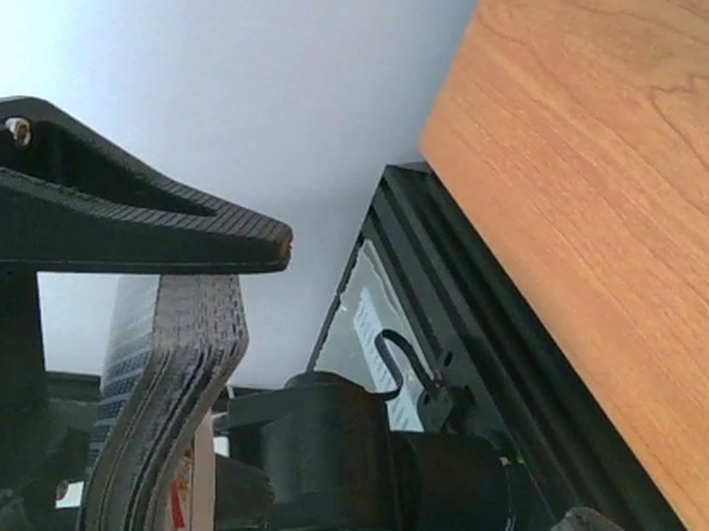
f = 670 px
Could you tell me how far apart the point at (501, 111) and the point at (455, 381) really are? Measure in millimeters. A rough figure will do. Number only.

168

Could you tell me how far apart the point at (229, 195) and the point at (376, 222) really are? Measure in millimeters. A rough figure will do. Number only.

129

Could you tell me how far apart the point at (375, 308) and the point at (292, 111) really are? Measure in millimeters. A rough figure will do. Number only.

173

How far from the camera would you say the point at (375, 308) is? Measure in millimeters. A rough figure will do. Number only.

564

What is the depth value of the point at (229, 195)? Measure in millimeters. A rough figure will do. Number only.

567

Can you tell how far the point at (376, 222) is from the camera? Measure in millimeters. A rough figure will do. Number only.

591

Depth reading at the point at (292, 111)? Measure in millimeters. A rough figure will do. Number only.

537

